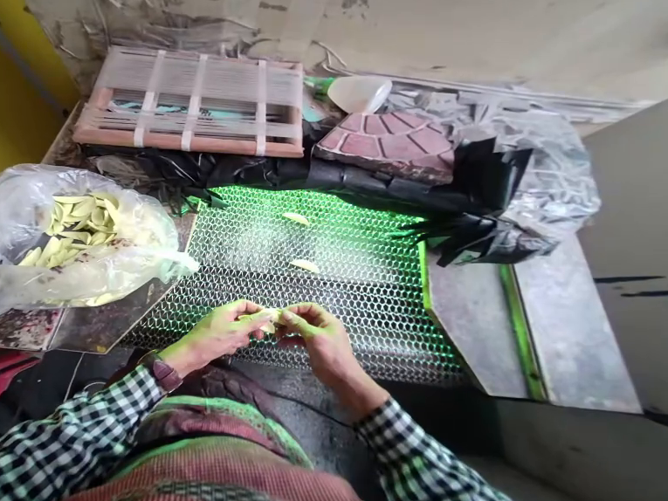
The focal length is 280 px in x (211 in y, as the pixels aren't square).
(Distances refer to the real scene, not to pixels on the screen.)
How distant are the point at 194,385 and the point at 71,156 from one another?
589 mm

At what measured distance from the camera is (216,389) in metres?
0.453

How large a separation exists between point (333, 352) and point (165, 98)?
517mm

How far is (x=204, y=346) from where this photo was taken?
11.96 inches

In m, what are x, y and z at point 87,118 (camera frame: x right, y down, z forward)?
(-0.299, -0.223, 0.254)

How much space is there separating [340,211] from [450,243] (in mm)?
196

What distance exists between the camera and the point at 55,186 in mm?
281

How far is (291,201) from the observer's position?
21.87 inches

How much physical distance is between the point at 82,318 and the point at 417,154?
573 millimetres

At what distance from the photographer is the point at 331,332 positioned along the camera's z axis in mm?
382

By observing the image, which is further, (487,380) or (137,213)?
(487,380)

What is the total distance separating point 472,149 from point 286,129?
9.99 inches

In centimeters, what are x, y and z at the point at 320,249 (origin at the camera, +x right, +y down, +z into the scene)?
(-2.8, -0.2, 54.9)

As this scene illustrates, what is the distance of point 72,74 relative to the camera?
0.345 meters

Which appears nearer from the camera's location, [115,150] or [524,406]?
[115,150]

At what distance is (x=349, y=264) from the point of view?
0.563 m

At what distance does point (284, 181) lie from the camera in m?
0.379

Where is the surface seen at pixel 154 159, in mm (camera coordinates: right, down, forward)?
(-232, -162, 307)

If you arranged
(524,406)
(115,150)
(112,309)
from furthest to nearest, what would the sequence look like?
(524,406), (112,309), (115,150)

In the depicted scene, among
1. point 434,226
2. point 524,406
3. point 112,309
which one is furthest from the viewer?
point 524,406

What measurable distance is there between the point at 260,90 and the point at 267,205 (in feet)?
0.824

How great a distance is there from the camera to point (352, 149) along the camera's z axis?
39.4 centimetres

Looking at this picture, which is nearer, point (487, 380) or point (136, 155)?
point (136, 155)
